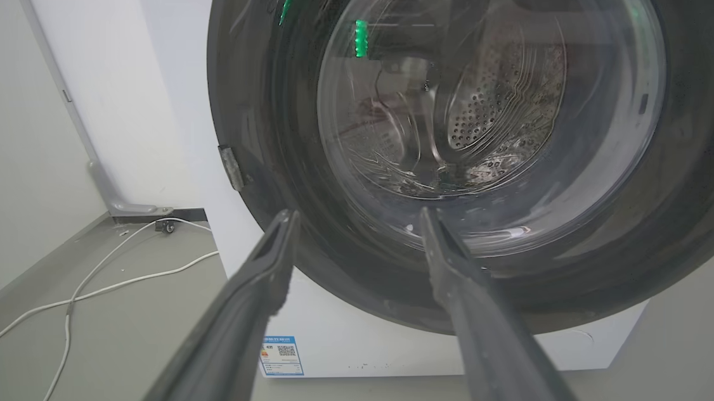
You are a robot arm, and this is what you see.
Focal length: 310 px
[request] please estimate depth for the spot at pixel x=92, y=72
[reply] About 87.4 centimeters from the camera.
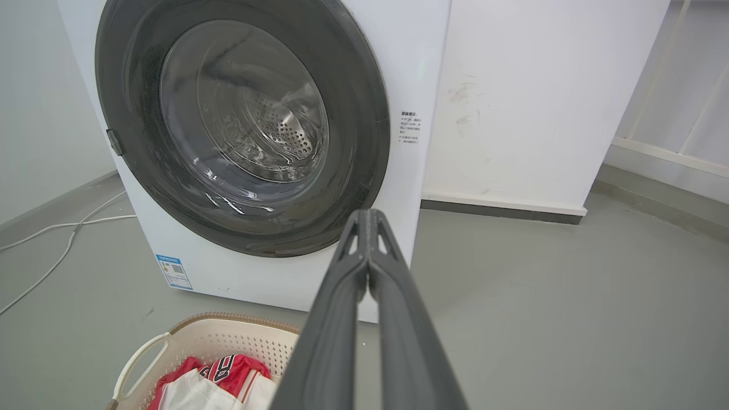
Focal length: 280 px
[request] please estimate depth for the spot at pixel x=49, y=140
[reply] About 99.2 centimeters from the camera.
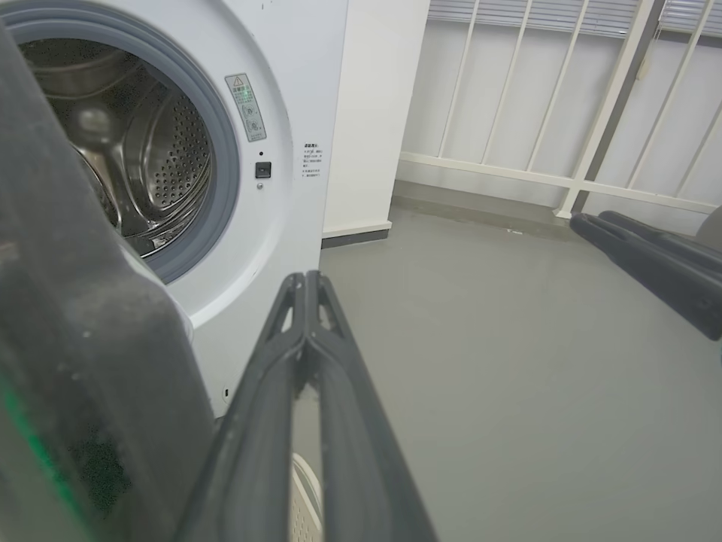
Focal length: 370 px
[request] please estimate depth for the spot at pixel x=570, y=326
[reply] About 118.7 centimeters from the camera.
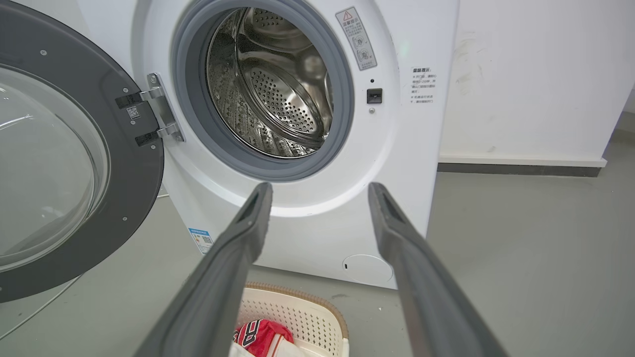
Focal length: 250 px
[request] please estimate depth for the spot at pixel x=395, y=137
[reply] About 37.5 centimeters from the camera.
